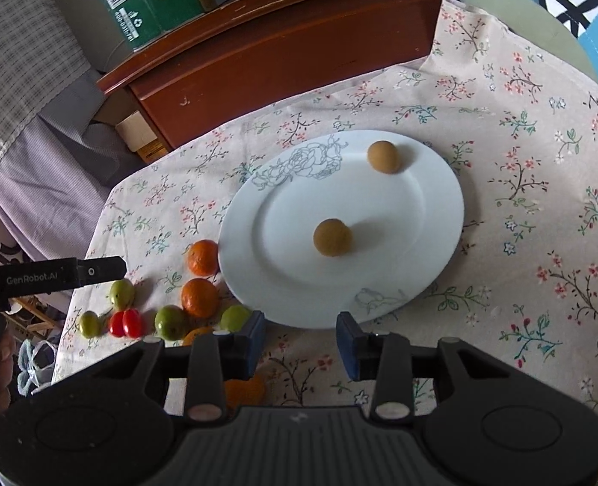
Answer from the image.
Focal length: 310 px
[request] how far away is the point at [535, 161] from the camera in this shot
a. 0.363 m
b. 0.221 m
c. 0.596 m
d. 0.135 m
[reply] b.
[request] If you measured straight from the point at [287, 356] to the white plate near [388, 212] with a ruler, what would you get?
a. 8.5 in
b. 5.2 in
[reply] b.
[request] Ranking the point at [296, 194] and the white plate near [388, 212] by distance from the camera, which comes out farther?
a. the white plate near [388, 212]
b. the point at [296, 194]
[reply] b.
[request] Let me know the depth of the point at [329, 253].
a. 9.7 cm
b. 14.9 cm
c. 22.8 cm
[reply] c.
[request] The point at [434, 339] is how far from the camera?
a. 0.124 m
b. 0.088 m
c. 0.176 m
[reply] c.
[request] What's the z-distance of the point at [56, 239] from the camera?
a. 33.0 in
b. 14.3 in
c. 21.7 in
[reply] c.
